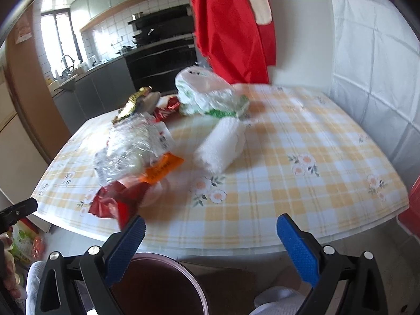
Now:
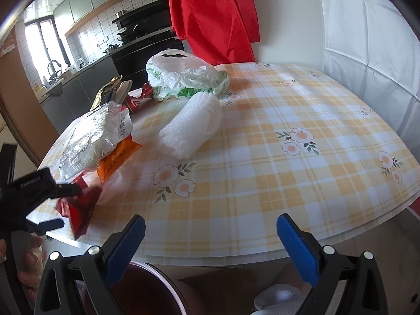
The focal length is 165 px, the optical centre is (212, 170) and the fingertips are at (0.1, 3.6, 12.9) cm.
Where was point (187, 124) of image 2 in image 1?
[222, 146]
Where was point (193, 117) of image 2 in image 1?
[226, 140]
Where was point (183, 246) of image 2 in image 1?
[218, 240]
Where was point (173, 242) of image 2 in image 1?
[210, 237]
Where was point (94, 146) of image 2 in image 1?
[141, 156]
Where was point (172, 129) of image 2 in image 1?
[211, 148]
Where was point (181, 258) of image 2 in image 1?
[216, 249]
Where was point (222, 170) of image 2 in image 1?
[246, 184]
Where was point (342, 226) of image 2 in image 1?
[332, 230]
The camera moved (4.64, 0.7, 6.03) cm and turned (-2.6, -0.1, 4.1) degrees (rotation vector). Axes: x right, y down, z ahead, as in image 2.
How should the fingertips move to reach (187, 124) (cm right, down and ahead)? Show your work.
Match in image 1: (222, 146)
Lens distortion: small
Corrected for the turn = (222, 146) rotated by (2.6, 0.1, -4.1) degrees = (220, 138)
Shift in x = 220 - 187 = 33 px
Pixels from centre = 220 - 212 = 8 px
Depth = (focal length × move right - pixels from centre × move ahead) / shift = (165 × 4.64 - 8 × 6.03) / 33 = (765.6 - 48.24) / 33 = 717.36 / 33 = 21.7 cm
Right of the camera ≈ -3.4 cm
Down from the camera ≈ -6.3 cm
From the fingertips = (right, down, depth) - fingertips = (-3.4, -6.3, 21.7) - (0.1, 3.6, 12.9) = (-3.5, -9.9, 8.8) cm
Would closing now pinch that exact spot? no
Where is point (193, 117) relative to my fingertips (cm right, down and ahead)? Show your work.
Match in image 1: (226, 140)
Lens distortion: small
Corrected for the turn = (226, 140) rotated by (2.6, 0.1, -4.1) degrees = (224, 131)
Shift in x = 224 - 193 = 31 px
Pixels from centre = 224 - 212 = 12 px
Depth = (focal length × move right - pixels from centre × move ahead) / shift = (165 × 4.64 - 12 × 6.03) / 31 = (765.6 - 72.36) / 31 = 693.24 / 31 = 22.4 cm
Right of the camera ≈ -2.7 cm
Down from the camera ≈ -7.6 cm
From the fingertips = (right, down, depth) - fingertips = (-2.7, -7.6, 22.4) - (0.1, 3.6, 12.9) = (-2.8, -11.2, 9.5) cm
Would closing now pinch that exact spot? no
